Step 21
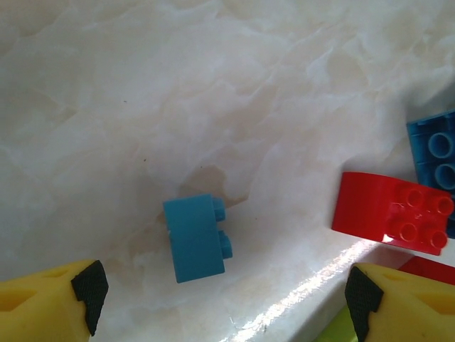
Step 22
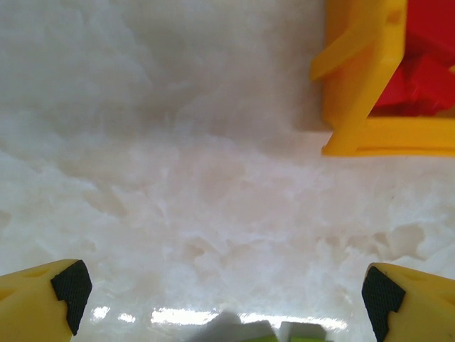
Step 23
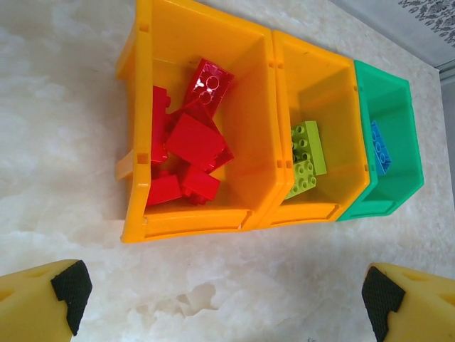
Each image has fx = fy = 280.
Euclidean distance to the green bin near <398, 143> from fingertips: 37.4 centimeters
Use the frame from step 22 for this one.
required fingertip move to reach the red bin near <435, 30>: 10.9 centimeters to the right, then 7.5 centimeters up, then 9.4 centimeters forward
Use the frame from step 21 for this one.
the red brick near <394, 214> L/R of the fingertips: right
